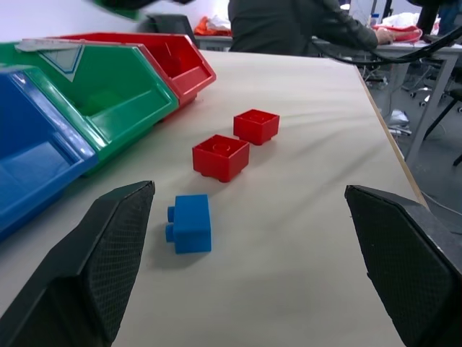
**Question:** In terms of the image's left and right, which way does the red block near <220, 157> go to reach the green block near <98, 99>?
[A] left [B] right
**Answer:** [A]

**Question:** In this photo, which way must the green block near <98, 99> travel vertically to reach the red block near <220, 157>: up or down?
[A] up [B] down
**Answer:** [B]

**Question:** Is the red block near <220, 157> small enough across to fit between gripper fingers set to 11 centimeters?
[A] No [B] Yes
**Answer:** [B]

